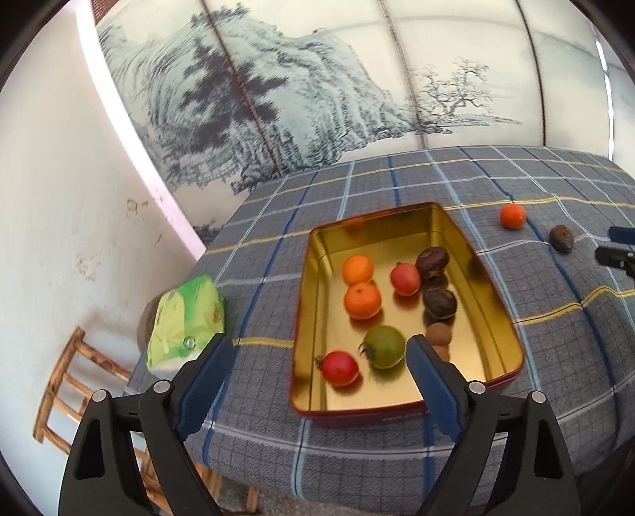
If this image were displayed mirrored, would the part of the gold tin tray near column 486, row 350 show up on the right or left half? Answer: left
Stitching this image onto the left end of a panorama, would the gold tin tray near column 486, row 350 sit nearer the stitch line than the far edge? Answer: yes
